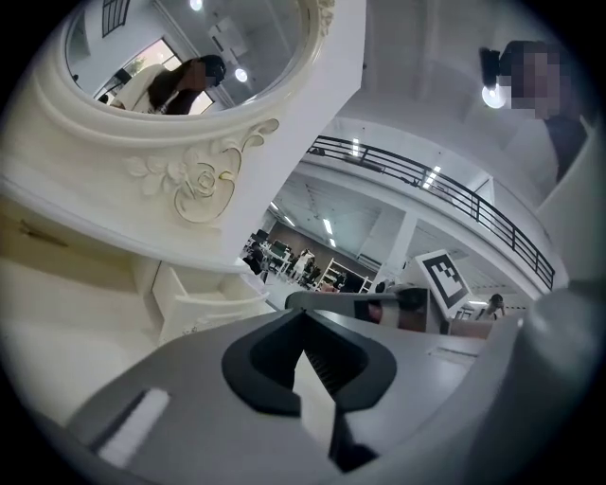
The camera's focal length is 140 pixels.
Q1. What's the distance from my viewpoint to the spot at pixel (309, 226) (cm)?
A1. 498.9 centimetres

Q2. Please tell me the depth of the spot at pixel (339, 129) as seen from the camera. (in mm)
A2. 3902 millimetres

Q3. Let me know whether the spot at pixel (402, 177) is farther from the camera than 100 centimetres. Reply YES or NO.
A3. YES

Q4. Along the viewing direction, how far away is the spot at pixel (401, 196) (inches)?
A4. 80.3 inches

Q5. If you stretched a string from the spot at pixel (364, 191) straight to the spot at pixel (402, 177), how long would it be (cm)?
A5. 104.6 centimetres

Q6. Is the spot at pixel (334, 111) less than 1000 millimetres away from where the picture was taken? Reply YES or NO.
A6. YES

